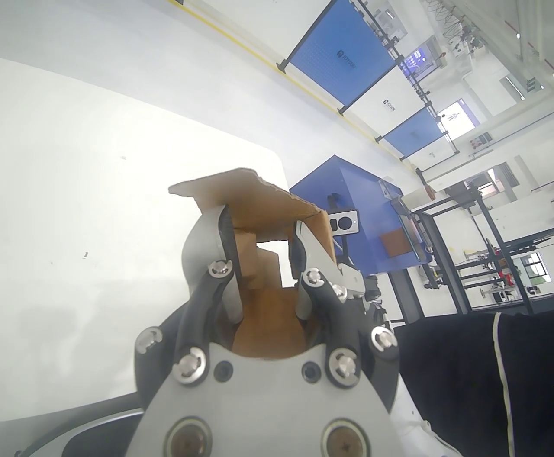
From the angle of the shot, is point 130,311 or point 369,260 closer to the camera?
point 130,311

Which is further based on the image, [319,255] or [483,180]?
[483,180]

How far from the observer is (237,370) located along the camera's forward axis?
59 mm

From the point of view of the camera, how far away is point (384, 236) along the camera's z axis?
27.73 inches

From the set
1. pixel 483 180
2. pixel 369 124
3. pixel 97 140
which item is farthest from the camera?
pixel 483 180

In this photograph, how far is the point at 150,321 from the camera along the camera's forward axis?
33.4cm

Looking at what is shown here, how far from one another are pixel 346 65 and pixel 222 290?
3.97 metres

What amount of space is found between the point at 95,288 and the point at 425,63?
18.324 ft

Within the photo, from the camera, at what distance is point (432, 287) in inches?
116.13

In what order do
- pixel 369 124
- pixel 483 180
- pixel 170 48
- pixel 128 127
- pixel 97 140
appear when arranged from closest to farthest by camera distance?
pixel 97 140
pixel 128 127
pixel 170 48
pixel 369 124
pixel 483 180

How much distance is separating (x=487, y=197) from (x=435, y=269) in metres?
3.62

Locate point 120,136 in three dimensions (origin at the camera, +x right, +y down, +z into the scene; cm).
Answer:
(-31.4, -19.4, 42.4)

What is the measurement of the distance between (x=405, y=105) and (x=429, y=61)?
98.7 cm

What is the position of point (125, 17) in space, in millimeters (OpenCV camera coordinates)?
(-1200, -1765, 1546)

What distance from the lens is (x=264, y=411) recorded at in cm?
5.1

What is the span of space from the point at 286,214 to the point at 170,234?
0.35 m

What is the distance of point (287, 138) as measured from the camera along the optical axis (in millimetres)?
2302

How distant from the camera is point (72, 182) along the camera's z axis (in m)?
0.34

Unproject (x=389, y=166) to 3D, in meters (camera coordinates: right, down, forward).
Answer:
(2.537, -1.301, 4.293)

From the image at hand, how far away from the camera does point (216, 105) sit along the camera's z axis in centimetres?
180.2

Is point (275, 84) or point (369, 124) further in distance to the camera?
point (369, 124)

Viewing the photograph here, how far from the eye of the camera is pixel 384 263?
63.2 centimetres

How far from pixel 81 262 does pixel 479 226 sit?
613.2 cm
